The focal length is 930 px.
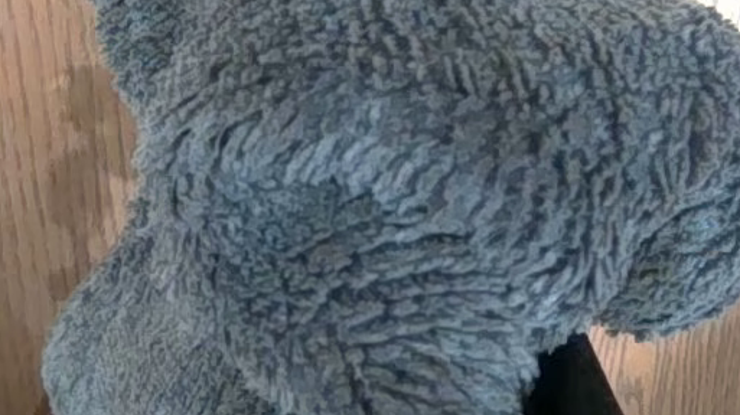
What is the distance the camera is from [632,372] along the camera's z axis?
1.879 ft

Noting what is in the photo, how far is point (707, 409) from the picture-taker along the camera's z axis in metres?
0.593

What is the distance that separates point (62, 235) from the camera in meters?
0.476

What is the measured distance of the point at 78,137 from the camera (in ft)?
1.495

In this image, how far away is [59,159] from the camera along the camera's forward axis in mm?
459
